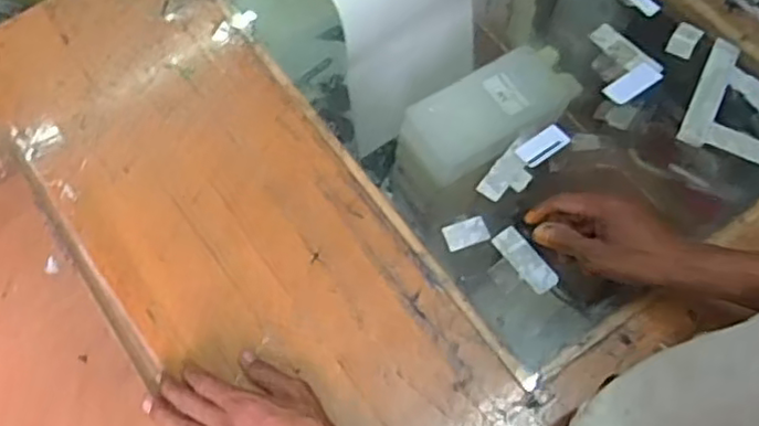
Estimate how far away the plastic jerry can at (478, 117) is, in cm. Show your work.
Edge pixels: (414, 158), (567, 73)
True span ≈ 21.2 cm
Span in pixels = sqrt((567 - 414)^2 + (158 - 73)^2) = 175 px
Focal length ≈ 710 px
Distance from the camera = focal length * true span / span in pixels = 710 * 21.2 / 175 = 86.0 cm
